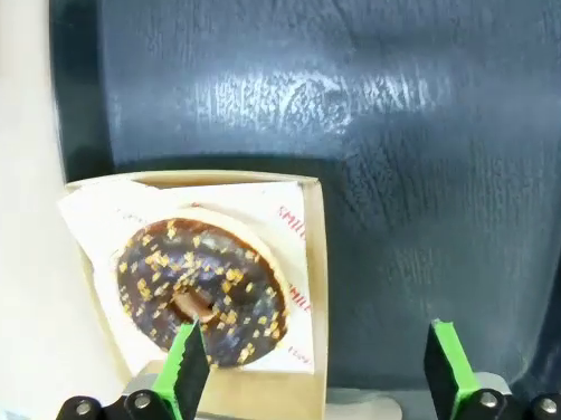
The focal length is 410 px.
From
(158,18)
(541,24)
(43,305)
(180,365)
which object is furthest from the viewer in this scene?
(43,305)

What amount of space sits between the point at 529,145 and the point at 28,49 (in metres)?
0.289

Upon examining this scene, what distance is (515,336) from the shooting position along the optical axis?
0.673 feet

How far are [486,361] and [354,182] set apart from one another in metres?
0.140

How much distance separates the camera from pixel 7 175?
0.237 meters

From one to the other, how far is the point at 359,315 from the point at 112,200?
143 millimetres

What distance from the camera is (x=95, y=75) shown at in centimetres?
19.6

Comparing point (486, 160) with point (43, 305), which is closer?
point (486, 160)

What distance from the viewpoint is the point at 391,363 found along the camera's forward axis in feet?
0.738

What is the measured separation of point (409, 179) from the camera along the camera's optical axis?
18.7 cm

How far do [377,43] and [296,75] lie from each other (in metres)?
0.040

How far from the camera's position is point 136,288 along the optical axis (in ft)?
0.624

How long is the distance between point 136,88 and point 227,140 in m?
0.057

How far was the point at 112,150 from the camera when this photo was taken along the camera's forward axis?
0.694ft

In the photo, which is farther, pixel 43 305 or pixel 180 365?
pixel 43 305

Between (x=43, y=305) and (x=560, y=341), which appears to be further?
(x=43, y=305)

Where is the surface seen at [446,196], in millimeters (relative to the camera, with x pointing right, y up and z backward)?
(81, 7, -187)

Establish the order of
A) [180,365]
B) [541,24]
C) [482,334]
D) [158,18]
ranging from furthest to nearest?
1. [482,334]
2. [158,18]
3. [541,24]
4. [180,365]

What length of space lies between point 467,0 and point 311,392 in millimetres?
210

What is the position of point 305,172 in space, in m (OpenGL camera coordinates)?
(0.012, 0.018, -0.196)

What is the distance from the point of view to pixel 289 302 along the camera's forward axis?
0.607ft

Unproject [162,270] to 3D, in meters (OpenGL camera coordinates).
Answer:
(-0.055, -0.028, -0.183)

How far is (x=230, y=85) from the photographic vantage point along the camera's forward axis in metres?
0.188
